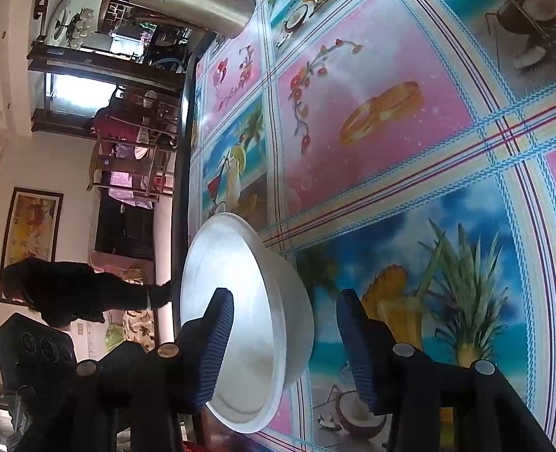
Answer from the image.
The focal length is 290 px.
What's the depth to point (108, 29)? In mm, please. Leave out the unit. 4133
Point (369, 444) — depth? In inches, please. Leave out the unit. 4.1
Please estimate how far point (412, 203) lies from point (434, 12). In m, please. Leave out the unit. 0.100
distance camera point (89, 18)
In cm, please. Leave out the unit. 342.7
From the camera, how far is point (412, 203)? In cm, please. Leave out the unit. 10.8
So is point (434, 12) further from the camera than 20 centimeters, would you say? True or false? False.
